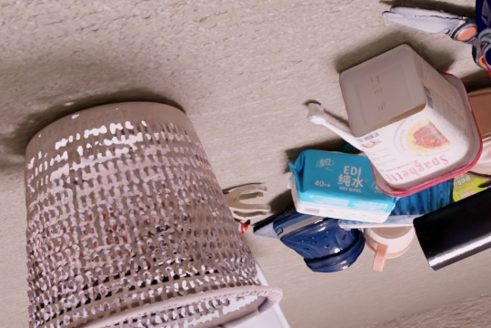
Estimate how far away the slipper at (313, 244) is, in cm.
120.2
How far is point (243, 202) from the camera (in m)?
1.011
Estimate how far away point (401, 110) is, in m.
0.753
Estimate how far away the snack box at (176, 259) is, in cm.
111.4
